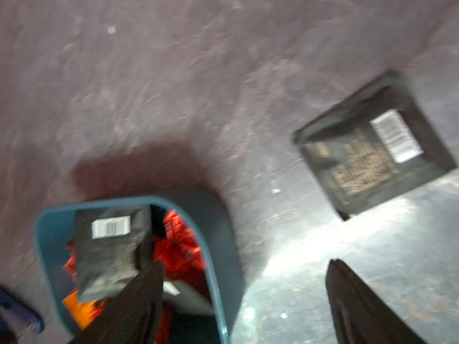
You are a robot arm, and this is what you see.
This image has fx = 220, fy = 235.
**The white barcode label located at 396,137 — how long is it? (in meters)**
0.038 m.

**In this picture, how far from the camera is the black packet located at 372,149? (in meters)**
0.175 m.

